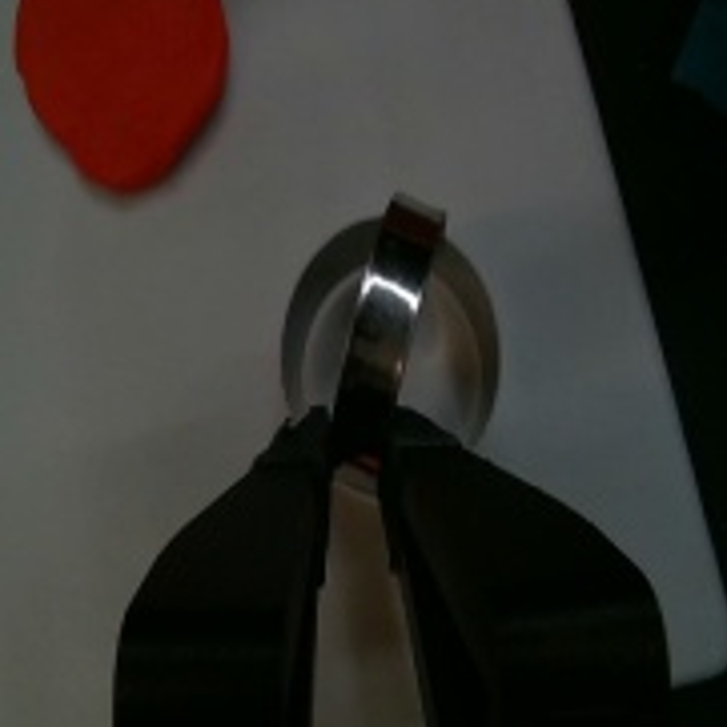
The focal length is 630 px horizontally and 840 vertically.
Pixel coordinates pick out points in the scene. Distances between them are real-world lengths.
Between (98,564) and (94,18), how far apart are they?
0.142 metres

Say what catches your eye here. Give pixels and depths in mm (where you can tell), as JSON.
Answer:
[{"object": "round metal cutter", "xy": [471, 359]}, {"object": "flat red dough disc", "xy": [126, 34], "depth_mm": 210}, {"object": "white cutting board", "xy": [367, 46], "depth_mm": 216}]

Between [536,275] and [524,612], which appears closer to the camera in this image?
[524,612]

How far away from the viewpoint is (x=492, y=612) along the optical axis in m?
0.073

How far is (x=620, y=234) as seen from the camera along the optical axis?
195mm

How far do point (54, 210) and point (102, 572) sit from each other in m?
0.102

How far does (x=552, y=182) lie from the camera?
20.1cm

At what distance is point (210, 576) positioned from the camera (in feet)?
0.258

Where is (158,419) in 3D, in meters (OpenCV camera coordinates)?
(-0.069, 0.014, 0.208)

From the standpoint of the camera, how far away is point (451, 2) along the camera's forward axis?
21.4 cm

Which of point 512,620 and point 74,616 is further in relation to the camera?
point 74,616

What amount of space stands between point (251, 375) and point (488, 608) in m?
0.143

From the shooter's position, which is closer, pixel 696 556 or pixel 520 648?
pixel 520 648

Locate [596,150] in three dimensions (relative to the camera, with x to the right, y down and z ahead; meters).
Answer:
(0.072, -0.049, 0.200)

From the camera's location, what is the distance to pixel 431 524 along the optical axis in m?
0.096

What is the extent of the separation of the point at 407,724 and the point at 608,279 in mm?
116

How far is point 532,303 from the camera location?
0.196 meters

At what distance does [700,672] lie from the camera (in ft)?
0.580
